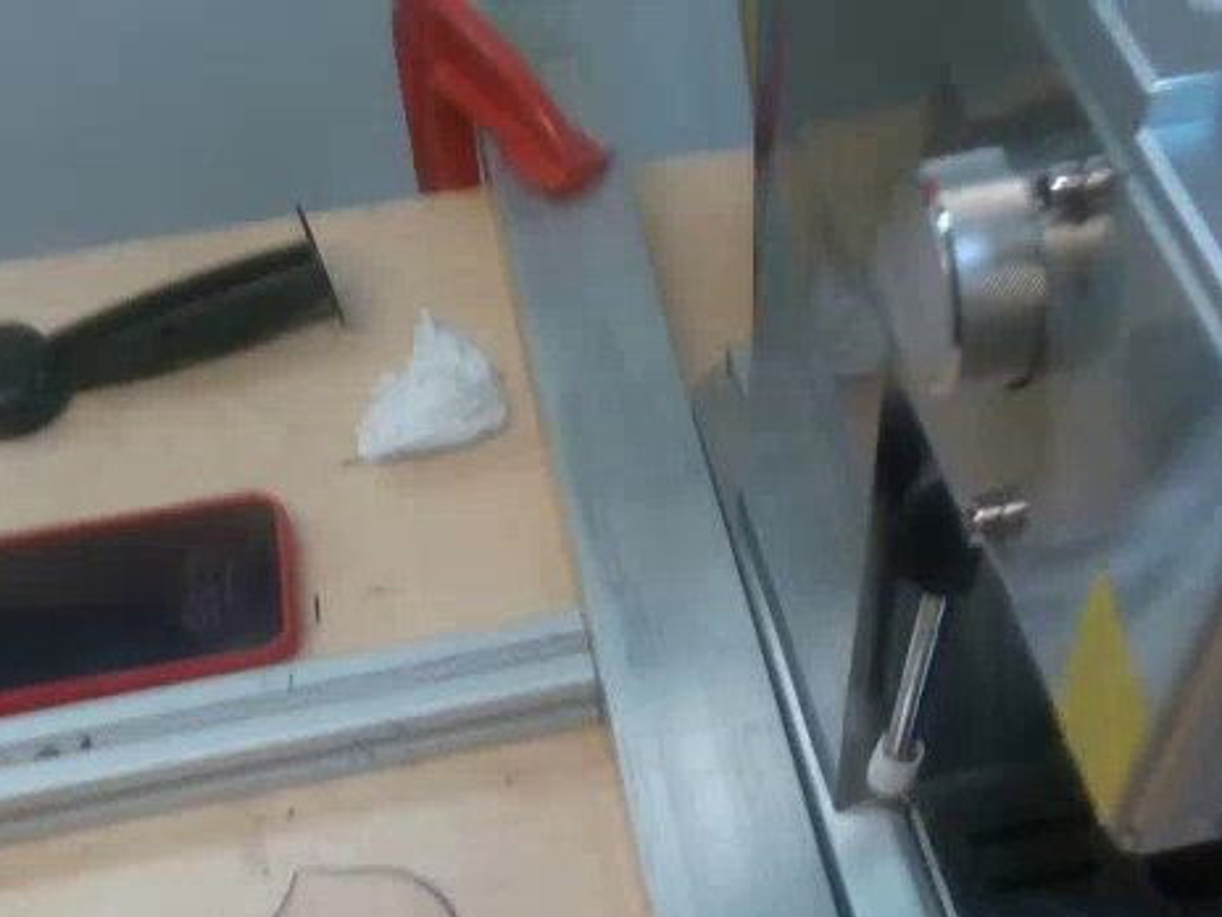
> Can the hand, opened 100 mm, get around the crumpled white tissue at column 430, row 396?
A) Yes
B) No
A) Yes
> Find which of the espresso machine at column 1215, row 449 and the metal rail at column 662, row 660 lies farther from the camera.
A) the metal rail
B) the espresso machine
A) the metal rail
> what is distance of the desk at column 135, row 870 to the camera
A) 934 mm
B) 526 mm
B) 526 mm
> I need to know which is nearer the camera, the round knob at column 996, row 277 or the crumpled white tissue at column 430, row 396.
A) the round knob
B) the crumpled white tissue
A) the round knob
